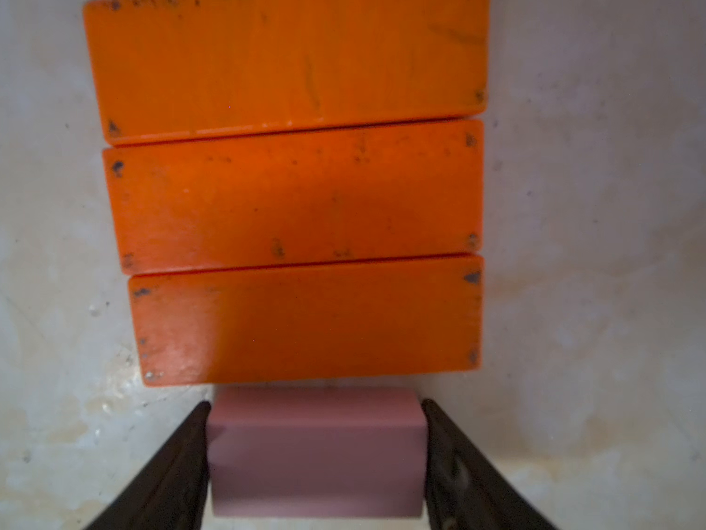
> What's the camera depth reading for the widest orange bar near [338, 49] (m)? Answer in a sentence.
From the lens, the widest orange bar near [338, 49] is about 0.070 meters away.
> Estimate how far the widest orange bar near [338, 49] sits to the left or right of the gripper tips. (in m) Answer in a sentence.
Measured left/right from the fingertips, the widest orange bar near [338, 49] sits 0.006 meters right.
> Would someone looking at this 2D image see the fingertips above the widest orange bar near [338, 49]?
No.
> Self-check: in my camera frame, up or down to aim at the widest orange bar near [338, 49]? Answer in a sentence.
To point straight at the widest orange bar near [338, 49], the robot's hand shifts in its camera picture up.
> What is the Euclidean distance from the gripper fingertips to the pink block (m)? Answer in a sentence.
The gap between the jaw tips and the pink block is about 0.012 meters.
